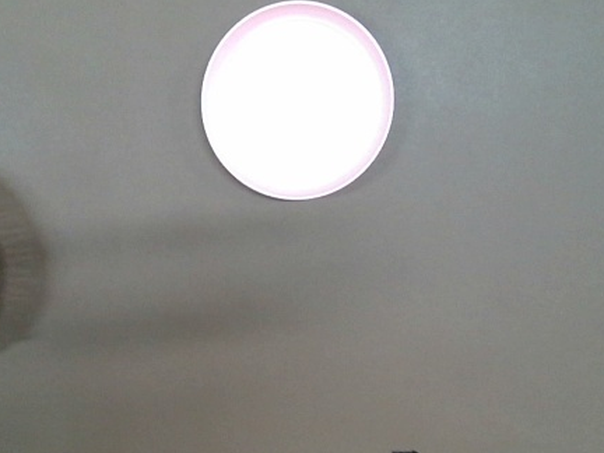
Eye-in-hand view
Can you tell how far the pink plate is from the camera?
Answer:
Depth: 56 cm.
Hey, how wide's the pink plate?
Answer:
Probably around 20 cm.
